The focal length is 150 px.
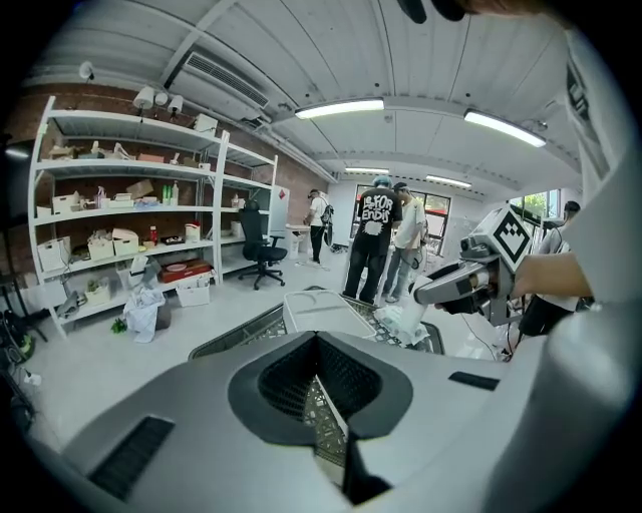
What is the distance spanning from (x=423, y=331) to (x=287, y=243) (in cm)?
315.6

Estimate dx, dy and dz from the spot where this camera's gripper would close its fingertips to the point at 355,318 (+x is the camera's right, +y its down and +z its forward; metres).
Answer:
(0.106, 0.131, 0.321)

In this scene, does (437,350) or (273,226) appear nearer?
(437,350)

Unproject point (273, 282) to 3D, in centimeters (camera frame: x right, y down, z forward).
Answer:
(-66.0, 37.3, 219.6)

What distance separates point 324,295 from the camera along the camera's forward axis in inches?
20.87

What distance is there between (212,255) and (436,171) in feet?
18.037

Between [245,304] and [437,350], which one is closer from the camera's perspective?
[437,350]

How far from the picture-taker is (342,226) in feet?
17.760

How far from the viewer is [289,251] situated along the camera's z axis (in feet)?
11.170

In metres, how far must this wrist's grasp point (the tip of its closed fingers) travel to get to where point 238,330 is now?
0.418

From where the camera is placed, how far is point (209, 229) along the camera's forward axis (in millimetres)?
2044

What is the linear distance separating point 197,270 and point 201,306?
52.1 cm

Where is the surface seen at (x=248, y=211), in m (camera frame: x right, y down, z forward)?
(-0.952, -0.623, 1.932)

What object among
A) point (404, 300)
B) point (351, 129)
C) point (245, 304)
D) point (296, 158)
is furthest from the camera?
point (296, 158)

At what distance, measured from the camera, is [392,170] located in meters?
4.012

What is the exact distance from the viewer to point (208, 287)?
4.582ft

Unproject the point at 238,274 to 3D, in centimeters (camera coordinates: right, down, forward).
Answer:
(-125.6, 26.9, 223.5)

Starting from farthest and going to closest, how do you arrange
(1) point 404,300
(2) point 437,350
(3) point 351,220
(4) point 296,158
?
(3) point 351,220, (4) point 296,158, (1) point 404,300, (2) point 437,350

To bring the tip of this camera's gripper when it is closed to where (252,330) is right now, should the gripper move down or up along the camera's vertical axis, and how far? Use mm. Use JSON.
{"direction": "down", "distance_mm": 178}

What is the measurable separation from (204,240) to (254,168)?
5.661 ft

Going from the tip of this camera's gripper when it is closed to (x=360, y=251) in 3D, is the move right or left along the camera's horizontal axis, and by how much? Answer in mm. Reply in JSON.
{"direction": "right", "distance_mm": 451}

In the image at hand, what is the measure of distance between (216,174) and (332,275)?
2373mm

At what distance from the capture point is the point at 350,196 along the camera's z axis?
16.608ft

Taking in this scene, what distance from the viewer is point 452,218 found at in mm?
3839

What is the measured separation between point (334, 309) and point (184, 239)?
193.3cm

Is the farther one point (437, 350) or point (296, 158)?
point (296, 158)

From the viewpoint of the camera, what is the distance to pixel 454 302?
17.6 centimetres
